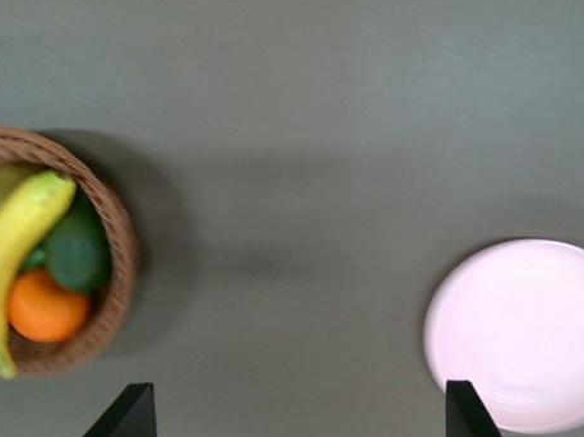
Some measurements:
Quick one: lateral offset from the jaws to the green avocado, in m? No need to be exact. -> left 0.22 m
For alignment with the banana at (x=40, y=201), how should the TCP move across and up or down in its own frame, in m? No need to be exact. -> left 0.24 m and up 0.04 m
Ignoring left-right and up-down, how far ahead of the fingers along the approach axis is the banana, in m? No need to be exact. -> 0.27 m
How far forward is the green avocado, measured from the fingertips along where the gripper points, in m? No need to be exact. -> 0.28 m
